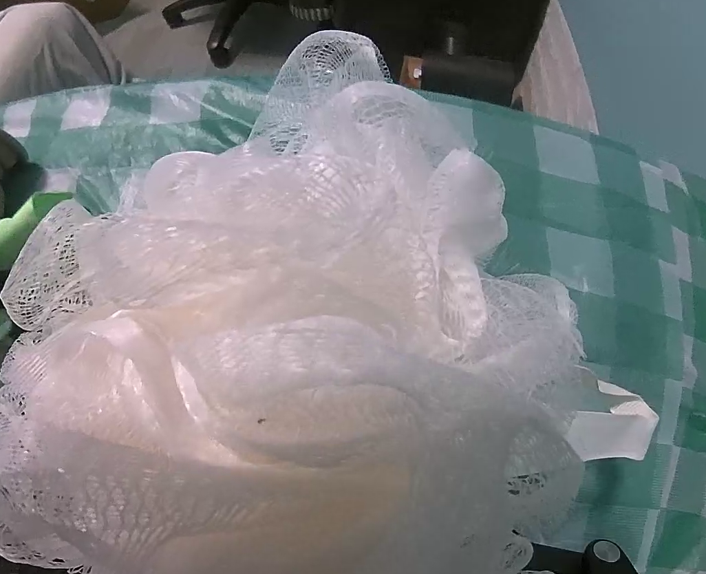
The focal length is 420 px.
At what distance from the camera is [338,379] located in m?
0.067

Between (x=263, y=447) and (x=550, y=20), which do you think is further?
(x=550, y=20)

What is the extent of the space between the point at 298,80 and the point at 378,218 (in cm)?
5.1

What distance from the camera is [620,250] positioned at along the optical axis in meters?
0.191

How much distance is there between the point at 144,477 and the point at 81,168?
0.221 meters

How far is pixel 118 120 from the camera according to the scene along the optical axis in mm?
217

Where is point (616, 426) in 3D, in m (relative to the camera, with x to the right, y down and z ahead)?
(0.114, 0.053, 0.146)

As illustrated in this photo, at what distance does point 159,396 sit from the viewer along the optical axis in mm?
67

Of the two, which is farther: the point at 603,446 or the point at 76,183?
the point at 76,183

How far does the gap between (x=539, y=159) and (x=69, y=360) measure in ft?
0.733

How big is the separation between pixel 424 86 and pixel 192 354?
1.000 metres

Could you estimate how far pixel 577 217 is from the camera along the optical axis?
7.70 inches

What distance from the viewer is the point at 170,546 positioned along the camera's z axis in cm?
5.6

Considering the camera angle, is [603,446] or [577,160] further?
[577,160]

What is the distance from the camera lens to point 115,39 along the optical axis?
48.18 inches

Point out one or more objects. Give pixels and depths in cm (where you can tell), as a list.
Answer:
- white paper scrap [614,429]: 14.6 cm
- white mesh bath pouf [297,374]
- green cloth [22,230]

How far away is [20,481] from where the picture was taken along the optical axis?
0.181ft

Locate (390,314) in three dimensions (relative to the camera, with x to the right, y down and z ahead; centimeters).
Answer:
(0.7, 0.5, 7.9)
